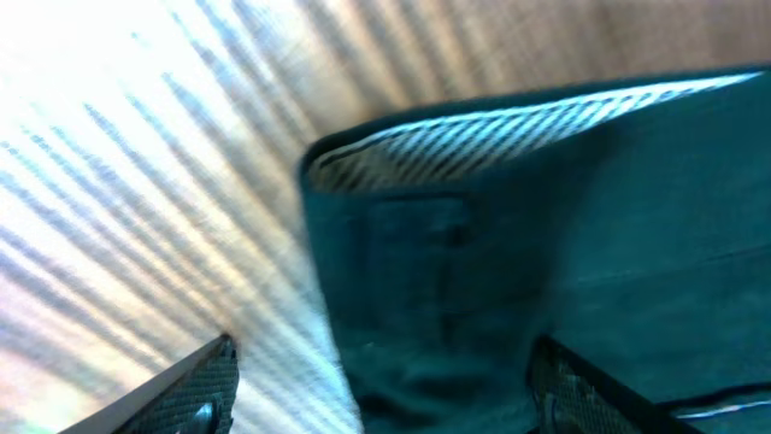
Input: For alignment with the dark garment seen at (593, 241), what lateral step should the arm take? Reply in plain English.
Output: Centering the tool tip on the dark garment calls for a sideways translation of 45 millimeters to the right.
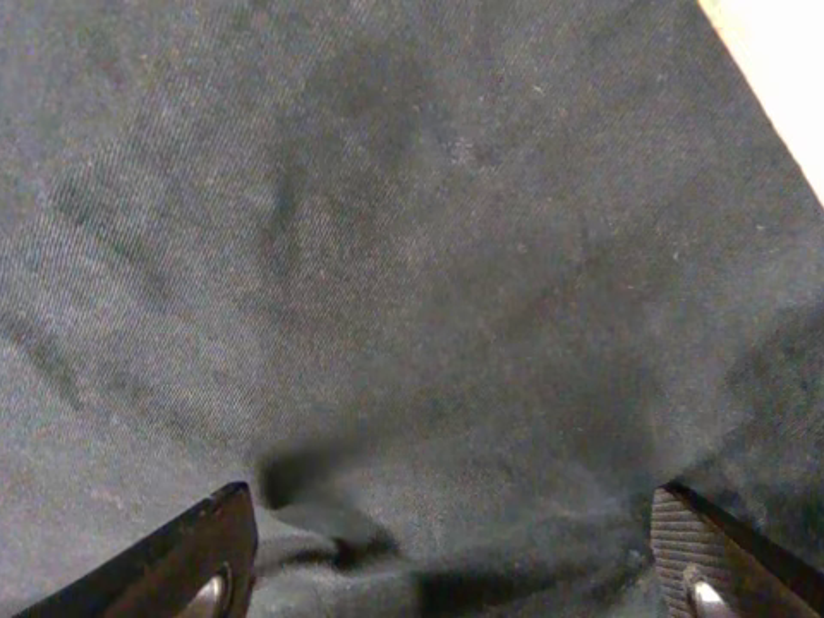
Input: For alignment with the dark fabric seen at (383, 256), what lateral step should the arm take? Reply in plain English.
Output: Centering the tool tip on the dark fabric calls for a sideways translation of 13 millimeters to the left.
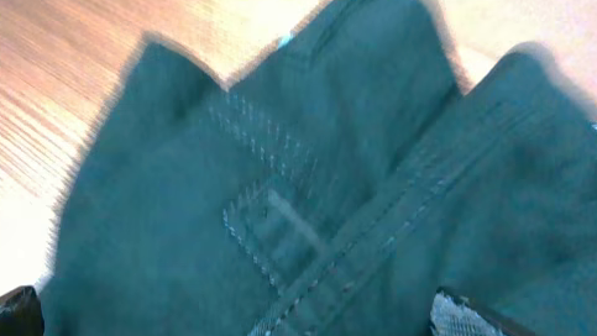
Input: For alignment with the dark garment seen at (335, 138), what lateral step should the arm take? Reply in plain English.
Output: Centering the tool tip on the dark garment calls for a sideways translation of 31 millimeters to the right.
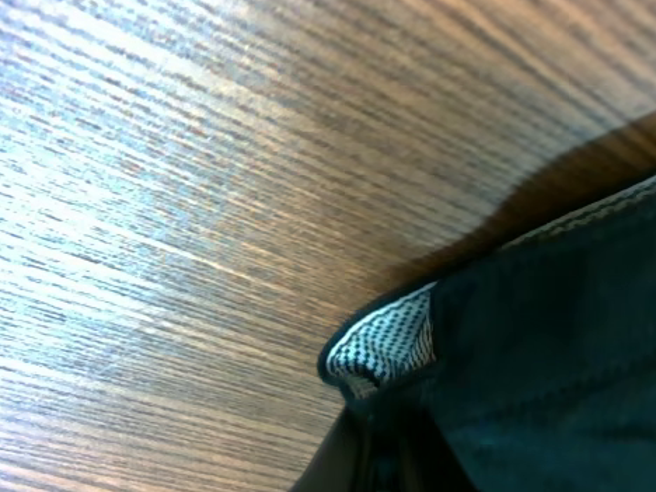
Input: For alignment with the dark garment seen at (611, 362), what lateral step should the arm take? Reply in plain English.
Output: Centering the tool tip on the dark garment calls for a sideways translation of 52 millimeters to the right.
